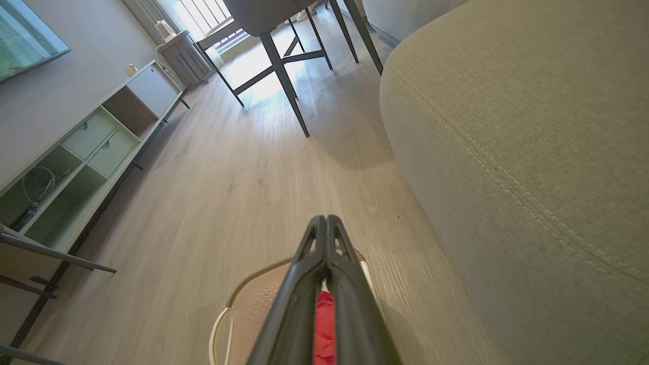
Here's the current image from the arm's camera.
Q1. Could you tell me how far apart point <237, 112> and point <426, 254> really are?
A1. 169 cm

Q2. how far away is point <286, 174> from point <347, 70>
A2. 75 cm

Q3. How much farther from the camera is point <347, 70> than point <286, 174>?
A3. 39 cm

